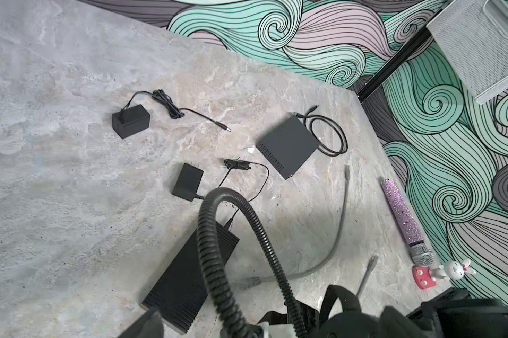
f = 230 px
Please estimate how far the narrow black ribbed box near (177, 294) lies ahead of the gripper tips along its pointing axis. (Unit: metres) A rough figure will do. approx. 0.15 metres
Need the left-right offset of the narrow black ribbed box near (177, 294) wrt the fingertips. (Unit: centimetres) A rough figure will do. 12 centimetres to the left
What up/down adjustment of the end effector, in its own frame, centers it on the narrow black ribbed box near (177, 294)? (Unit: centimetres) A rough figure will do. 17 centimetres down
